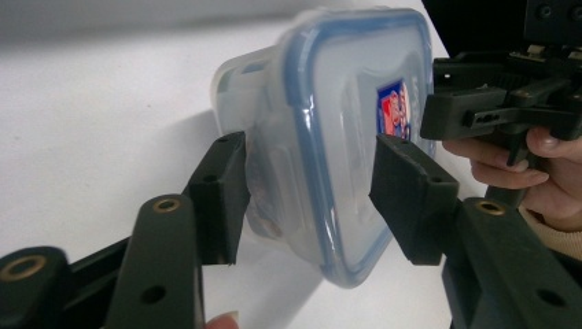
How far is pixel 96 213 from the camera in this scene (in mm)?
98

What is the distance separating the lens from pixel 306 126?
9.0 centimetres

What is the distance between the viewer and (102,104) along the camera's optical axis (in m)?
0.110

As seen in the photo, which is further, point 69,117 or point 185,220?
point 69,117

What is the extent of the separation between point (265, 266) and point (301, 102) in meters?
0.080

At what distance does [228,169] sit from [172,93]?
0.065 meters

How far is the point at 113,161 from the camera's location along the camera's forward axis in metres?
0.106

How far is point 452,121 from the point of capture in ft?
0.464

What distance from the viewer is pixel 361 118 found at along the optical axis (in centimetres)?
11.4

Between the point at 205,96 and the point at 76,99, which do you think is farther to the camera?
the point at 205,96

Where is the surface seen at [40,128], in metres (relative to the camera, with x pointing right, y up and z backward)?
(-0.080, 0.012, -0.095)

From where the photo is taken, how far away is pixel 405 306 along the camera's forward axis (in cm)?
19.5

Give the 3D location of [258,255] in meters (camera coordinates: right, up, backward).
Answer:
(-0.014, -0.041, -0.134)

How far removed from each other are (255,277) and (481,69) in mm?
194

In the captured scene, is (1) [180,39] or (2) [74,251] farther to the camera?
(1) [180,39]

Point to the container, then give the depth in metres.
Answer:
(330,124), 0.097 metres

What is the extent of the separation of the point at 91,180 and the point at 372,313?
0.159 meters

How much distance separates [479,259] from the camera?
5.9 cm
